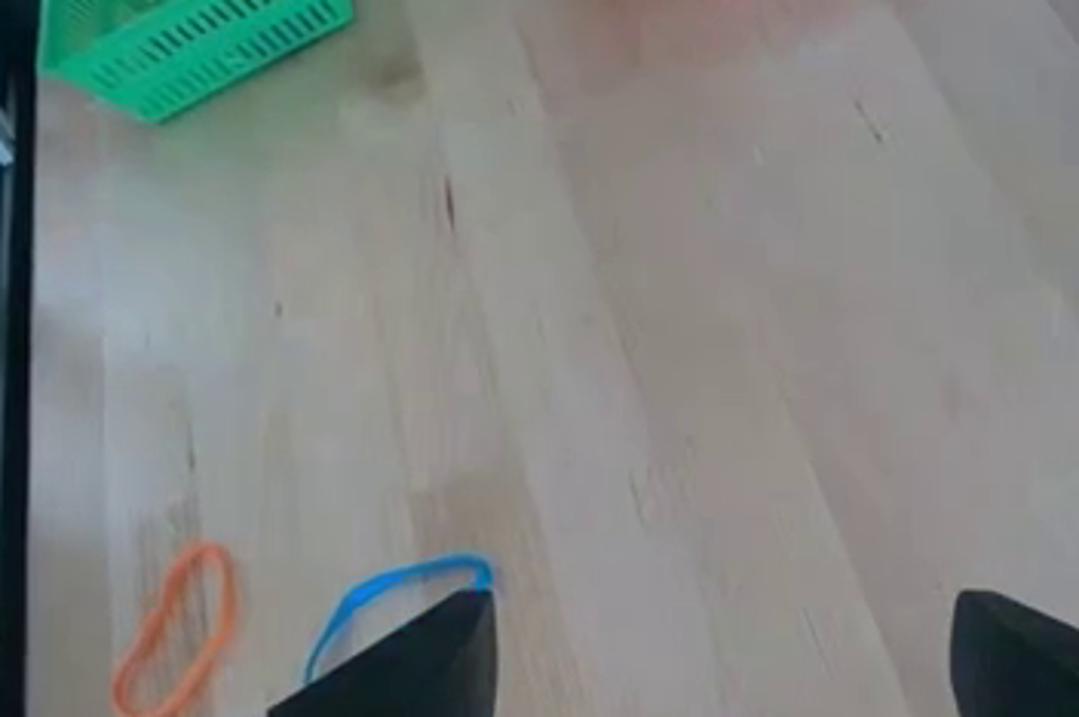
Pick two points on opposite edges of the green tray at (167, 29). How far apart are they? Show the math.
Actual size ≈ 15.3 cm
Edge pixels: (44, 21), (350, 21)
Size in pixels = 350 − 44 = 306 px
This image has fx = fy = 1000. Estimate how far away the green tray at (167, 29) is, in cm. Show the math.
Distance from the camera = focal length × actual size / size in pixels = 1000 × 15.3 / 306 = 50.0 cm
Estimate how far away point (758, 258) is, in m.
0.36
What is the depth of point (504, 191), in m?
0.41
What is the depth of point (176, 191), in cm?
48.7
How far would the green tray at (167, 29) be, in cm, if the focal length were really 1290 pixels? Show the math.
Distance from the camera = focal length × actual size / size in pixels = 1290 × 15.3 / 306 = 64.5 cm
